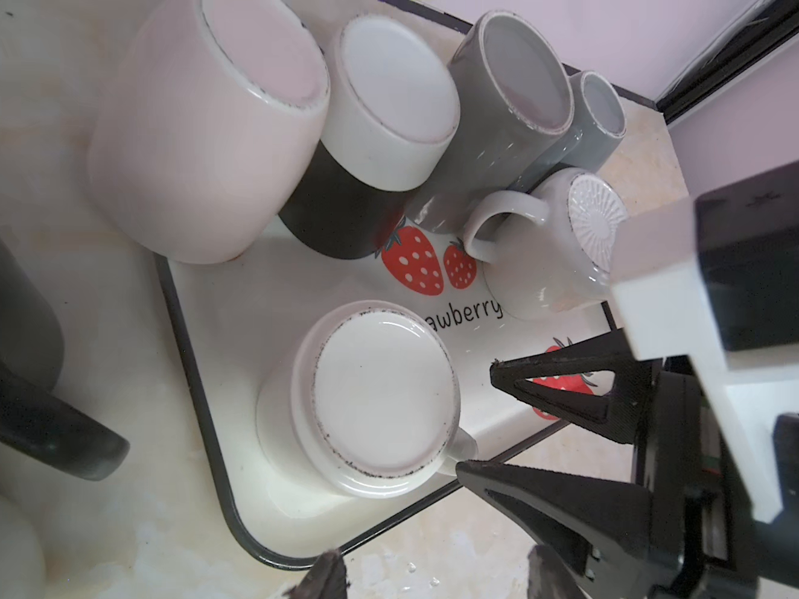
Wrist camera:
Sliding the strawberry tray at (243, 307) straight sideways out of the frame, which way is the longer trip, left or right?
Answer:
Right
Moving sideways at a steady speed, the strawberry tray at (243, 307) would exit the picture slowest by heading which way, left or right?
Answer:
Right
